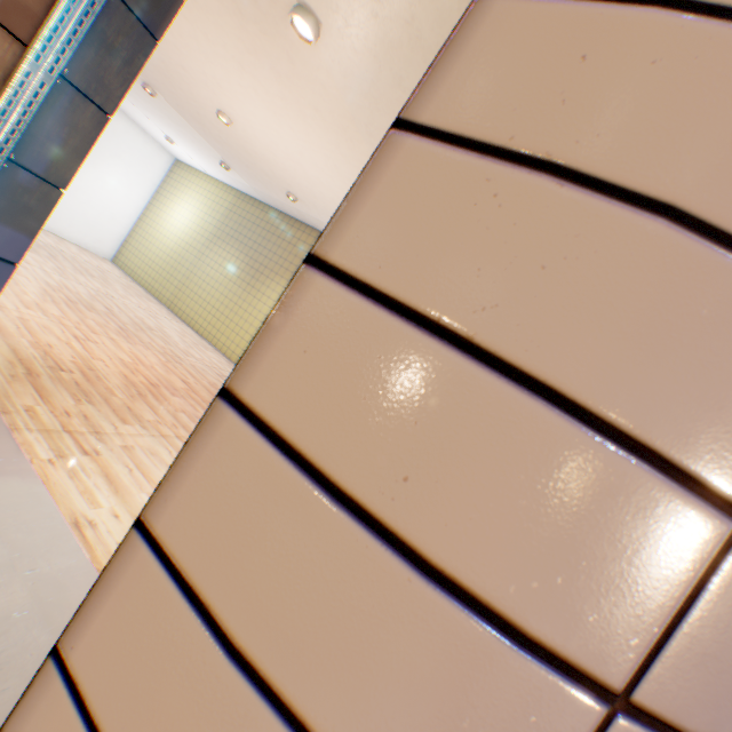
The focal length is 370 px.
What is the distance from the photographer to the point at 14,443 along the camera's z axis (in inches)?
118

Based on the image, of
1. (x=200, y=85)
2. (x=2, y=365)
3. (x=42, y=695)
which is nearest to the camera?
(x=42, y=695)

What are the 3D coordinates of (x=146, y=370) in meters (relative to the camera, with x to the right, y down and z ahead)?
(-3.64, 0.07, 6.07)

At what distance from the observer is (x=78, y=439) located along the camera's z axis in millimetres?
3506

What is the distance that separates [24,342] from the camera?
454 centimetres

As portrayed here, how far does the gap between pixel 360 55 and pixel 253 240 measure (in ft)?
27.9

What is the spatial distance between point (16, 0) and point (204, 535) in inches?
113

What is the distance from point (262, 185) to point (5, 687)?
9.96m

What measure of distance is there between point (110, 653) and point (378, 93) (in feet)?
14.4

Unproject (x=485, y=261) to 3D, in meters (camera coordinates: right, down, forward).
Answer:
(0.17, -0.15, 0.52)

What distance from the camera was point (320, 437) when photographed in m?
0.56

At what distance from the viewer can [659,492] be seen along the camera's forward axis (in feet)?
1.48

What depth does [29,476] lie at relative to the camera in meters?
2.79

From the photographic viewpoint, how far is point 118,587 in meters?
0.64

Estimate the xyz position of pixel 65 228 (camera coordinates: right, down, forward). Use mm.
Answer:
(-9690, -4448, 11812)

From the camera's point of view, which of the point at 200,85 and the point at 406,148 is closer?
the point at 406,148

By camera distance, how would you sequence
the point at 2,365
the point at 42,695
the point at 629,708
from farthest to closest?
the point at 2,365
the point at 42,695
the point at 629,708

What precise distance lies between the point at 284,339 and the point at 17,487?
10.7 ft

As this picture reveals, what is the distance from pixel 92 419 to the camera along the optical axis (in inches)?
155

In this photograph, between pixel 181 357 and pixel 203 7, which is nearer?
pixel 203 7

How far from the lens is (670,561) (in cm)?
45

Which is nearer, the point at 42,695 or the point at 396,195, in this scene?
the point at 396,195

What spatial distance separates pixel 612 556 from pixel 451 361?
0.31 meters
